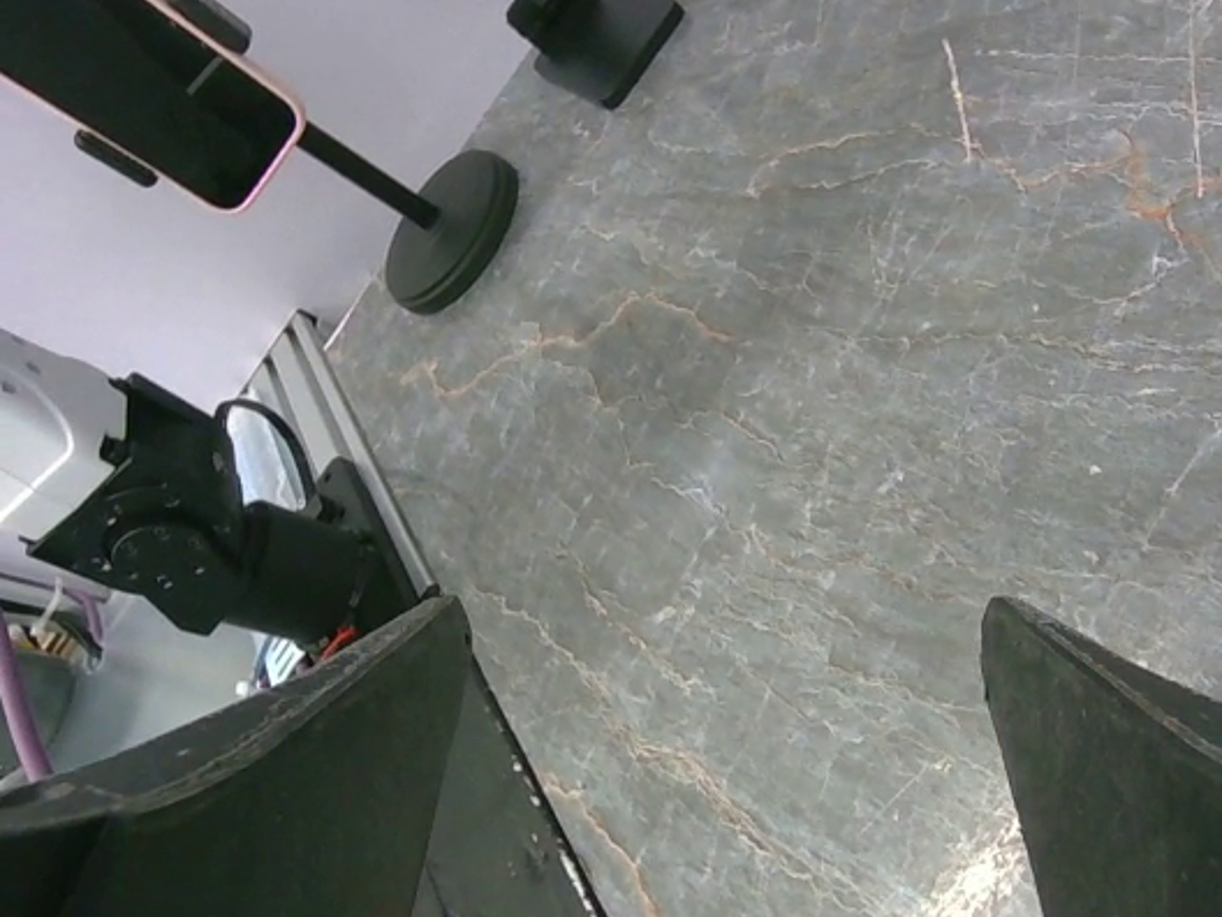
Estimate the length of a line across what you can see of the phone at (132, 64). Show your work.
Real size ≈ 6.8 cm
Edges: (90, 130), (168, 9)
Size in the image = sqrt((168 - 90)^2 + (130 - 9)^2) = 144 px
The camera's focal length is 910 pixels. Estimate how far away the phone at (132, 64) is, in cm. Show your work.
Depth = focal length * real size / size in the image = 910 * 6.8 / 144 = 43.0 cm
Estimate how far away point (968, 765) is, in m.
0.256
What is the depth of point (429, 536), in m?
0.469
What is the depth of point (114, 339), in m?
0.643
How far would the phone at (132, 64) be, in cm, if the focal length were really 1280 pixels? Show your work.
Depth = focal length * real size / size in the image = 1280 * 6.8 / 144 = 60.4 cm
